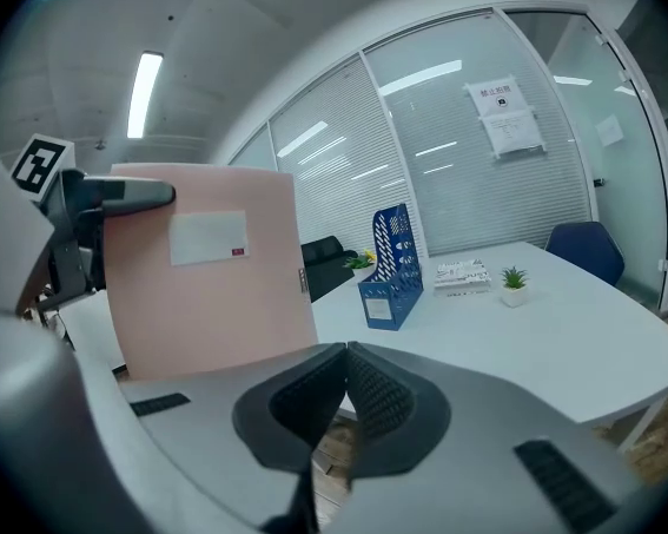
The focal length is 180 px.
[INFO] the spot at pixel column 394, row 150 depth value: 94.5 cm
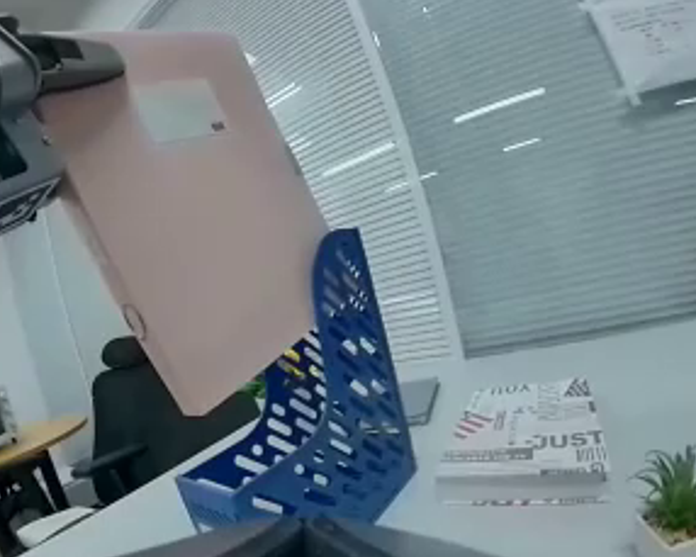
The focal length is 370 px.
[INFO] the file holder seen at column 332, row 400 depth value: 31.6 cm
